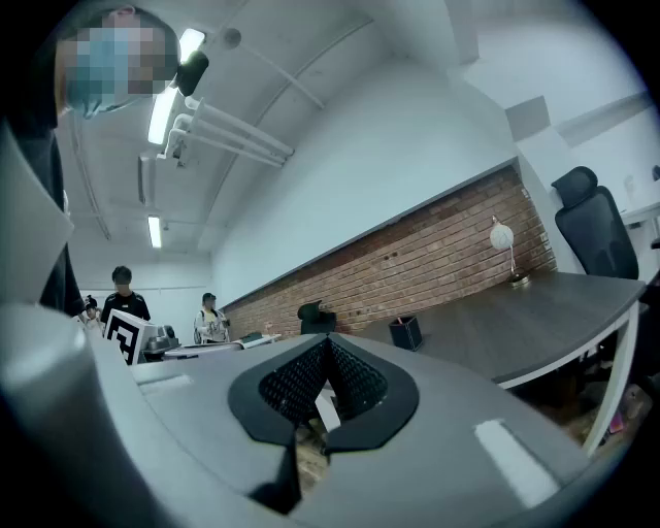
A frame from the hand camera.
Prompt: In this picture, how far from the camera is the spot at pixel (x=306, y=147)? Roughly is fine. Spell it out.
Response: one hundred fifty-two centimetres

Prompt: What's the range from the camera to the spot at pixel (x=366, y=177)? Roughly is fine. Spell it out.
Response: one hundred ten centimetres

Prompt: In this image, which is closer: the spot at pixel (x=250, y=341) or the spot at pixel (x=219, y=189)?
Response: the spot at pixel (x=250, y=341)

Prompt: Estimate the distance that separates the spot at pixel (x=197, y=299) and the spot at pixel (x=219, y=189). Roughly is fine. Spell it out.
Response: three hundred three centimetres

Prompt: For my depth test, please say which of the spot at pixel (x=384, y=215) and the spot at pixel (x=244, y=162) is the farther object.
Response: the spot at pixel (x=244, y=162)

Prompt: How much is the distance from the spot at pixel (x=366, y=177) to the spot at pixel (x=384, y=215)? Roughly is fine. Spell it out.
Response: thirty-four centimetres

